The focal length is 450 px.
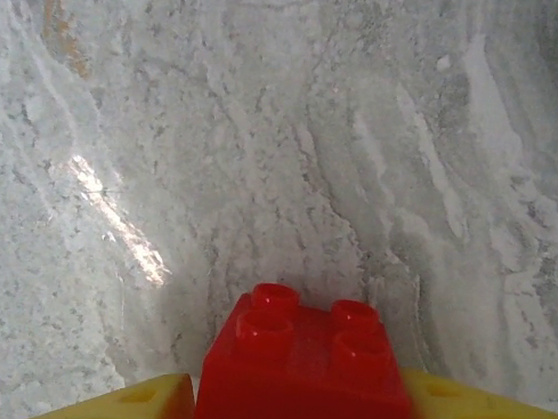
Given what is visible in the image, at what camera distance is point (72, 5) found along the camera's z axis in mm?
93

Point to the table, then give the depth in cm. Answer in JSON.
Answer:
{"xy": [261, 121], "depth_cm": 9.2}

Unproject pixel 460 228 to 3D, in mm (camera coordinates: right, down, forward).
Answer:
(37, 4, 90)

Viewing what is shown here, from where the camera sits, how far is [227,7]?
0.09 meters

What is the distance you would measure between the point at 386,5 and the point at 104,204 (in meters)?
0.07

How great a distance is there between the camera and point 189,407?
3.42 inches

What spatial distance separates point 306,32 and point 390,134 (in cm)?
2.6

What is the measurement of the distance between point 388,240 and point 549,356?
43 millimetres

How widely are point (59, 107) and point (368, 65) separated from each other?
0.07 metres

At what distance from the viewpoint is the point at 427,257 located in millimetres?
92

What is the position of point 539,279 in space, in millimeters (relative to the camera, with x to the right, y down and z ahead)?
(54, 14, 90)

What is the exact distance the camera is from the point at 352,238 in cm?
9.3

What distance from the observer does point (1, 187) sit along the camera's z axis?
0.10m

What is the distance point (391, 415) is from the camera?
0.07 metres

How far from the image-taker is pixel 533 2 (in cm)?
8.4
